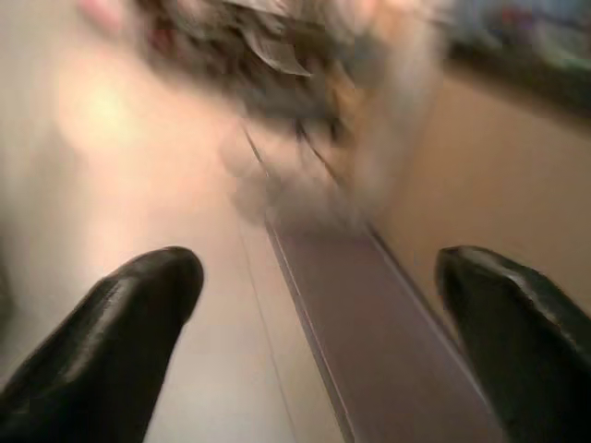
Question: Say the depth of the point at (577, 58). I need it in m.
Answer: I'd say 0.799 m.

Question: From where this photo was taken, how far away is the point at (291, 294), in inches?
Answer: 44.3 in from the camera.

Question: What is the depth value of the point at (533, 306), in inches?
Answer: Its depth is about 2.6 in.

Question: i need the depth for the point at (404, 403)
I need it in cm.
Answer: It's 88.4 cm away.

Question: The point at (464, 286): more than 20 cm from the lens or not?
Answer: no

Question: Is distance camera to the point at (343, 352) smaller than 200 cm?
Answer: yes

